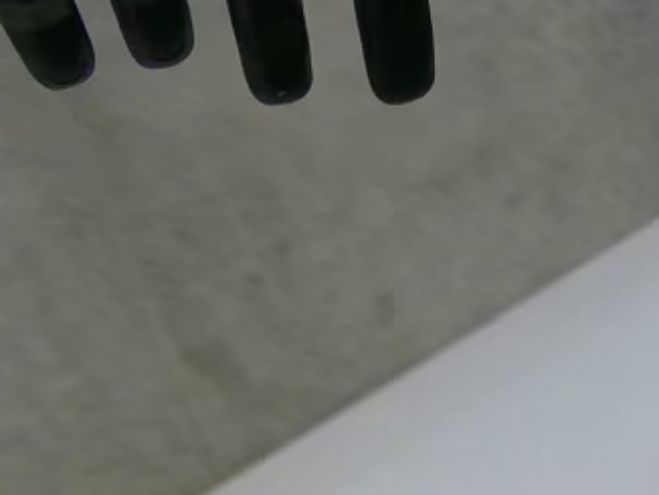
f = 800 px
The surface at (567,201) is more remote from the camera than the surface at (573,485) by eighteen inches.
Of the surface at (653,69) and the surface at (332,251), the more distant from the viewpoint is the surface at (653,69).
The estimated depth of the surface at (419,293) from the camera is thirty-two inches.
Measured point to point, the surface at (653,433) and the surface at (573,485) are three inches apart.
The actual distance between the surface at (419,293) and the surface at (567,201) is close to nine inches.
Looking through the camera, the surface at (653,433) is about nineteen inches away.
